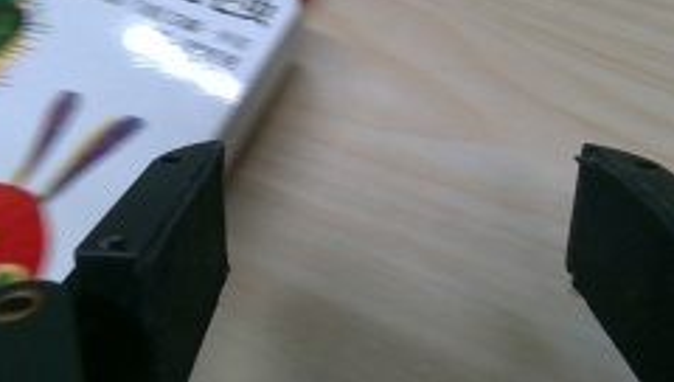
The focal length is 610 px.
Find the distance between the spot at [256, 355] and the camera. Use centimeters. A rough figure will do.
approximately 12 centimetres

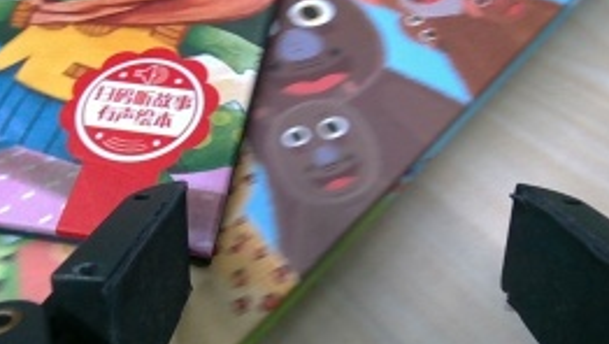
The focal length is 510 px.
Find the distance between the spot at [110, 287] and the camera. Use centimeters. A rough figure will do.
approximately 6 centimetres

